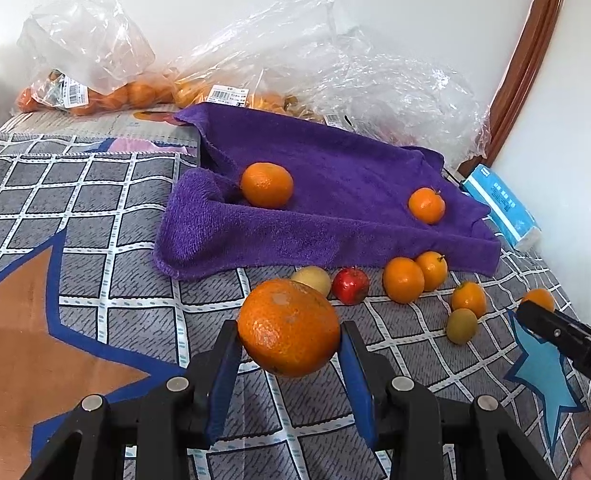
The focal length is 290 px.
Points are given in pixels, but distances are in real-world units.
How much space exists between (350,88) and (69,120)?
1.245ft

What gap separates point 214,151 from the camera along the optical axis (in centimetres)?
23.1

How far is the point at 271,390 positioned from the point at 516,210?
1.508 feet

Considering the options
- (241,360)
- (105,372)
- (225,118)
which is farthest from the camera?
(225,118)

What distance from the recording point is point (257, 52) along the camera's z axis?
0.36m

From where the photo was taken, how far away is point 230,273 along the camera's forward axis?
0.569ft

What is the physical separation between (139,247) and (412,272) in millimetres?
181

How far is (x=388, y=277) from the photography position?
20.2 centimetres

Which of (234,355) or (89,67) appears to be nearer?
(234,355)

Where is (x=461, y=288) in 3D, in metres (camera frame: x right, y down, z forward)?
(0.137, 0.039, 0.212)

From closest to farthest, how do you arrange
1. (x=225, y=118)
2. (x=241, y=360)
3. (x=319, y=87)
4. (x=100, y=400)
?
1. (x=100, y=400)
2. (x=241, y=360)
3. (x=225, y=118)
4. (x=319, y=87)

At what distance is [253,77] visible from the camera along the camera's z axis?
1.192ft

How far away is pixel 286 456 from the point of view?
99 mm

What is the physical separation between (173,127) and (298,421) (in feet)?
1.06

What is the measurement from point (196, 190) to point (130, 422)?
0.13m

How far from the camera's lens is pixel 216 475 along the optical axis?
8.4 centimetres

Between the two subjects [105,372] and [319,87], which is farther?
[319,87]

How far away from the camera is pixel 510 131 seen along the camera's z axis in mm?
574

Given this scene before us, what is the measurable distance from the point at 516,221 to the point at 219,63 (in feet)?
1.66

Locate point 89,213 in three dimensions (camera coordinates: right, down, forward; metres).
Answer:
(-0.143, -0.020, 0.168)

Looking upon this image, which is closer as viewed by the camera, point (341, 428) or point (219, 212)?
point (341, 428)

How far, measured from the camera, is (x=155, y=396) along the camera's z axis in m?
0.06

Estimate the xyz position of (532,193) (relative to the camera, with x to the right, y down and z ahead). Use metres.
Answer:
(0.573, -0.119, 0.532)
